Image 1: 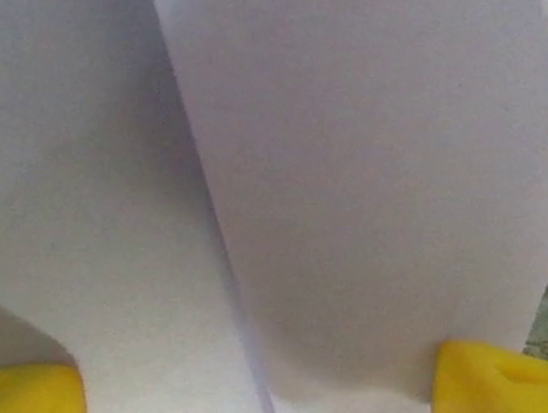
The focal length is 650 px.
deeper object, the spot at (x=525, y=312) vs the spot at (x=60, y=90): the spot at (x=525, y=312)
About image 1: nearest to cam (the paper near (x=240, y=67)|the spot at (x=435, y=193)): the paper near (x=240, y=67)
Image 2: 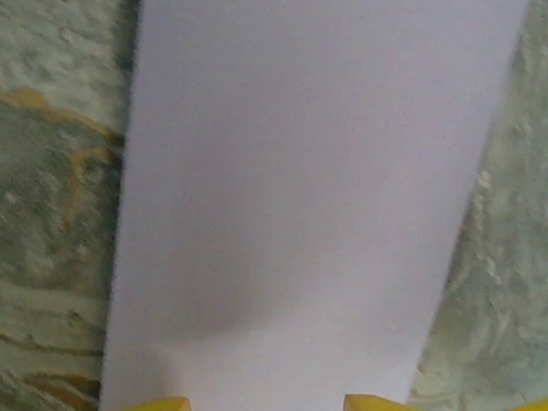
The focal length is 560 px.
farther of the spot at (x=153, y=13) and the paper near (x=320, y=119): the paper near (x=320, y=119)
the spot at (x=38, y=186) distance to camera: 7.4cm
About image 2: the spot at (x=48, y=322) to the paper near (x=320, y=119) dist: 5.8cm
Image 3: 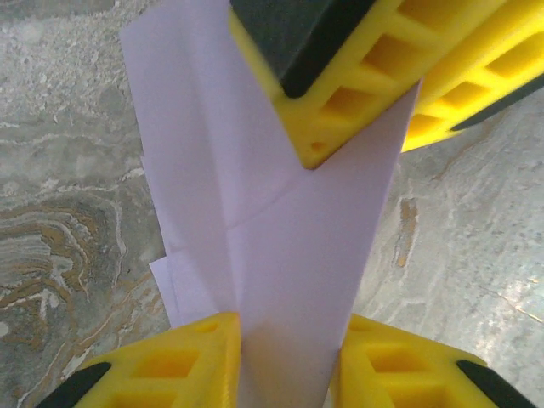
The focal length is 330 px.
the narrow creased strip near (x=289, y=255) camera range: 9.5cm
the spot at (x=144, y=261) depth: 11.3cm
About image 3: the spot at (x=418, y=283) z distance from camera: 10.7cm
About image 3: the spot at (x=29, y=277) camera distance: 11.4cm
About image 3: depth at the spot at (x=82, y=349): 10.6cm
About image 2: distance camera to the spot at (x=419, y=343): 15.5cm
